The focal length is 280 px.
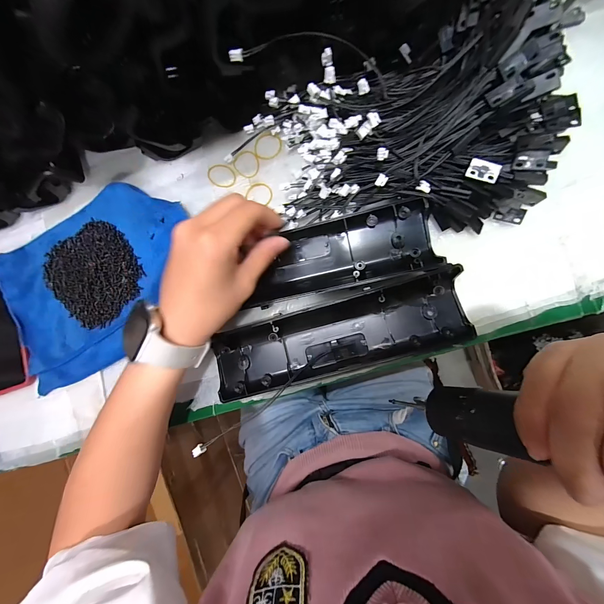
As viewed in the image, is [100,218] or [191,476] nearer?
[100,218]

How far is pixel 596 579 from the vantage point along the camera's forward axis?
0.189 m

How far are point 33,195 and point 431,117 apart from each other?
425mm

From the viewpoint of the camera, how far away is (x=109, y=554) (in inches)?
8.07

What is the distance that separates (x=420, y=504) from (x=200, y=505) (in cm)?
58.2

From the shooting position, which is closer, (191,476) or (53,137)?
(53,137)

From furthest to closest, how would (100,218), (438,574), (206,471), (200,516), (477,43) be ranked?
1. (206,471)
2. (200,516)
3. (100,218)
4. (477,43)
5. (438,574)

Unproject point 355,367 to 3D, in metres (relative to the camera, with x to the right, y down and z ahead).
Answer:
(0.054, 0.066, 0.285)

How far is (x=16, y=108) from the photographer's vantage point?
0.213 metres

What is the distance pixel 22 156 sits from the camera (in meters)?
0.257

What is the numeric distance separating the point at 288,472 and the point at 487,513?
0.235 m

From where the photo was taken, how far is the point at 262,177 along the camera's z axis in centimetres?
30.6

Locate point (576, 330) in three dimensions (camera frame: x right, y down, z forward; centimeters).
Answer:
(76.1, 7.8, 77.9)

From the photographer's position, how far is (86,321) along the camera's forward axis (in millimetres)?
318

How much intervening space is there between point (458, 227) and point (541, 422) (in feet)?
0.633

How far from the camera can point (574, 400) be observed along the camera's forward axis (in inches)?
4.60

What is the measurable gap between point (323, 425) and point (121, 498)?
246 millimetres

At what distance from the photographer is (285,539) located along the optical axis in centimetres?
22.7

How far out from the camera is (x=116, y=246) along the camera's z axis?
1.037 ft

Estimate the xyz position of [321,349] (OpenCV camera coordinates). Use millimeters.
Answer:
(20, 48, 284)

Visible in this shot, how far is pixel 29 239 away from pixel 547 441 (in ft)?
1.674

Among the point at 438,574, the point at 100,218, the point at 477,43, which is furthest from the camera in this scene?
the point at 100,218
